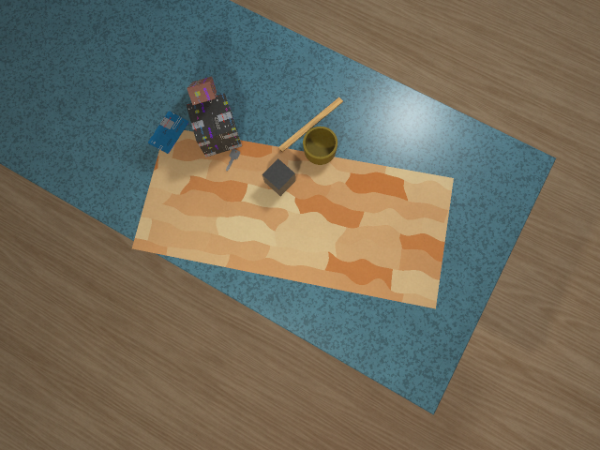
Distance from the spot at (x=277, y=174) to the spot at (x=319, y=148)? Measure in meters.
0.12m.
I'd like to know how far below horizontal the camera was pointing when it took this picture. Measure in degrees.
77 deg.
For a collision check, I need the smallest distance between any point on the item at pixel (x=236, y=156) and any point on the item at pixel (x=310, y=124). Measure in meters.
0.08m.
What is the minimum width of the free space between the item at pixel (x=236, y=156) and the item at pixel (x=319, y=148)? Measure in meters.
0.14m.
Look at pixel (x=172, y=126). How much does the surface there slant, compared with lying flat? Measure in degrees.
0 deg.
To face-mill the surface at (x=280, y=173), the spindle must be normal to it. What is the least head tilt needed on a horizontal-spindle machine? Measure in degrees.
90 deg.
